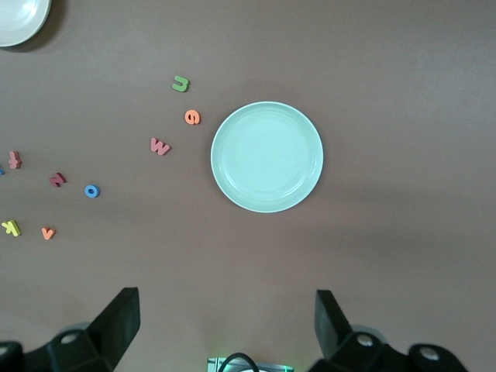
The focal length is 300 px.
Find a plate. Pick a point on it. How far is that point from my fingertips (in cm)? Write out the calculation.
Where the fingertips would meet: pixel (230, 296), depth ≈ 16.4 cm
Plate: pixel (267, 153), depth ≈ 54.8 cm
Ahead = object depth − fingertip depth = 54.8 − 16.4 = 38.4 cm
Right of the fingertips ≈ 4.3 cm
Down from the fingertips ≈ -12.2 cm
Distance = √(ahead² + right² + down²) = √(38.4² + 4.3² + (-12.2)²) = 40.5 cm
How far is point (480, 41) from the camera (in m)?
0.49
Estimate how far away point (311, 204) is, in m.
0.57
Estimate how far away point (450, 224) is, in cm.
57.0
